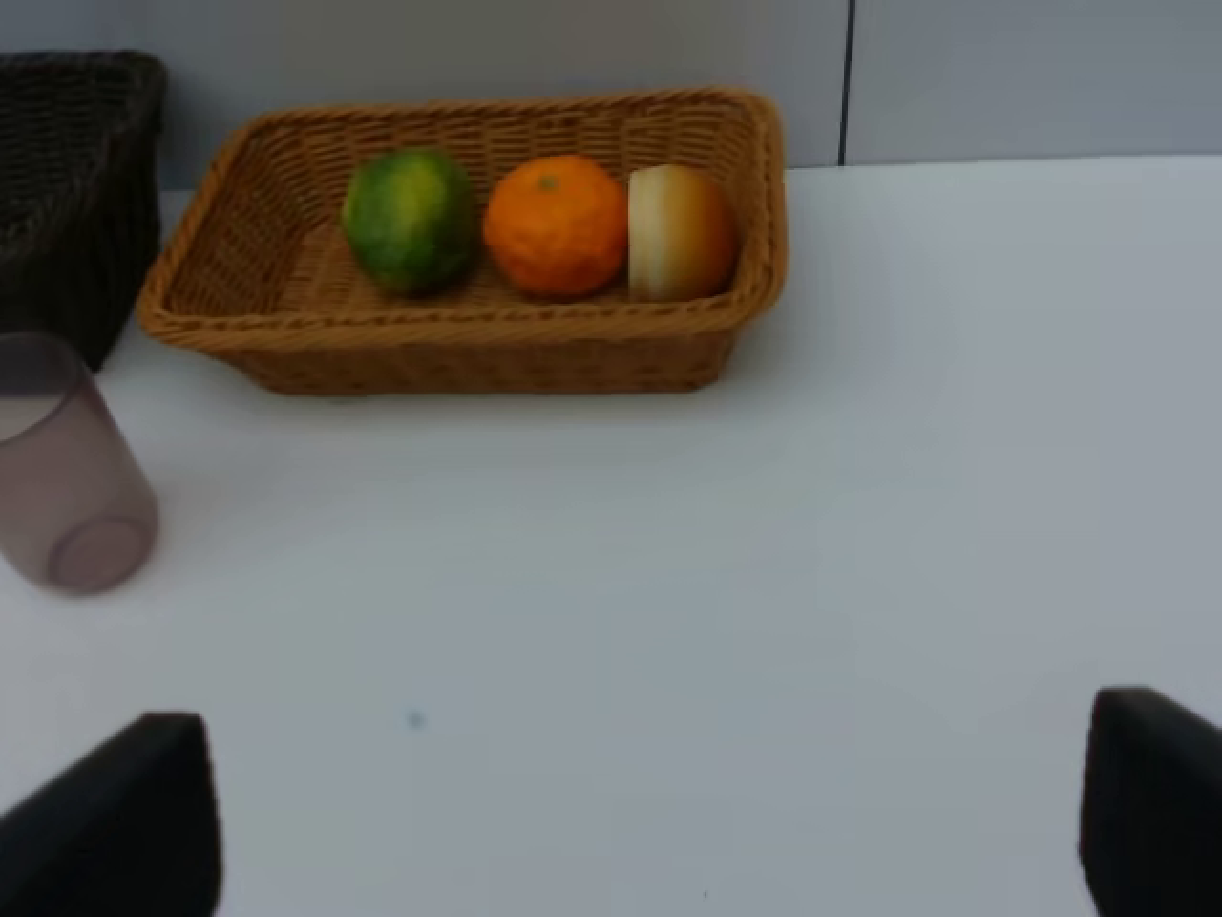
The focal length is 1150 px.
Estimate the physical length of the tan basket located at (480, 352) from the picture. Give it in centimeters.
26 cm.
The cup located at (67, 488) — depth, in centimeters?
41 cm.
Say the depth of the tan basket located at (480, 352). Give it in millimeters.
467 mm.
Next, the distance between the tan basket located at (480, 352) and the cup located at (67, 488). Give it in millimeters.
159 mm.
